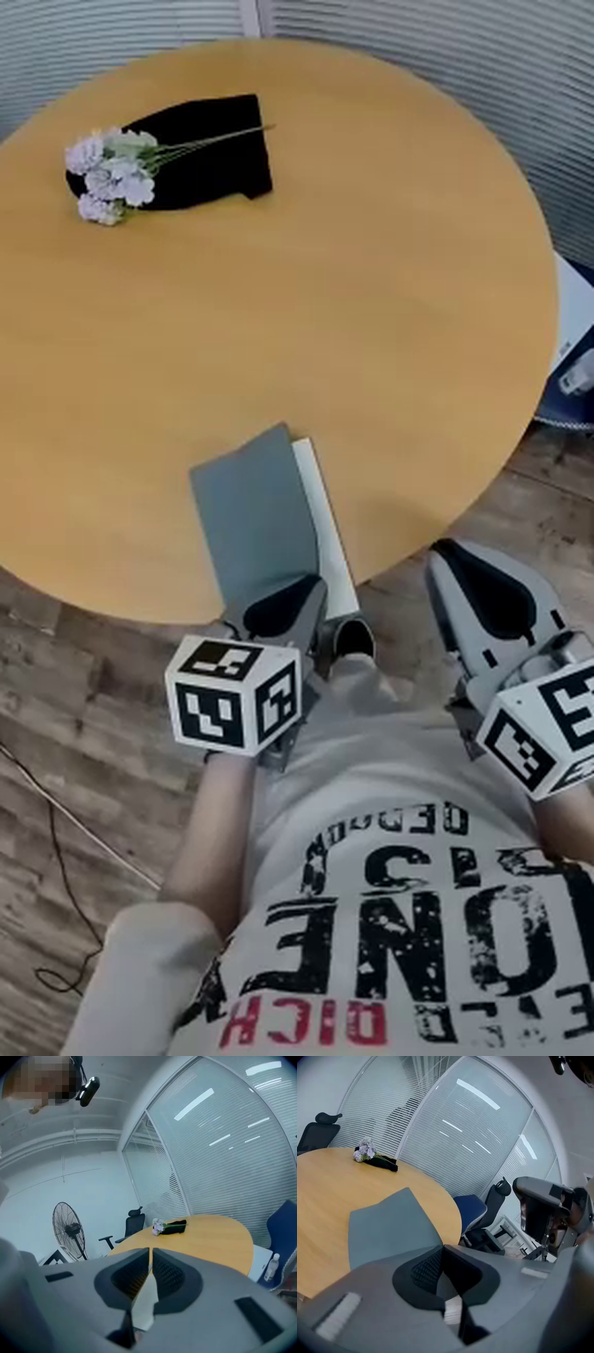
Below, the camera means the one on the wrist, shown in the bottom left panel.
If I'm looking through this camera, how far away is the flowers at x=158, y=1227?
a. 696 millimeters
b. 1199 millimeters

a. 696 millimeters

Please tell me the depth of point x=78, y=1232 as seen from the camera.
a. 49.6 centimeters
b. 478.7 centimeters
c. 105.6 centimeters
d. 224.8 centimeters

c. 105.6 centimeters

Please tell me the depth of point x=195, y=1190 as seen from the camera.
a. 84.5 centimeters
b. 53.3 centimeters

a. 84.5 centimeters

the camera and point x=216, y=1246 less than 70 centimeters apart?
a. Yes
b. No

a. Yes

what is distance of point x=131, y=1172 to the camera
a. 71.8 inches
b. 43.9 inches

a. 71.8 inches

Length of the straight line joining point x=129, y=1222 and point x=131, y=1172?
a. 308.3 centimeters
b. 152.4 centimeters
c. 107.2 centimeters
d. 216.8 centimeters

c. 107.2 centimeters

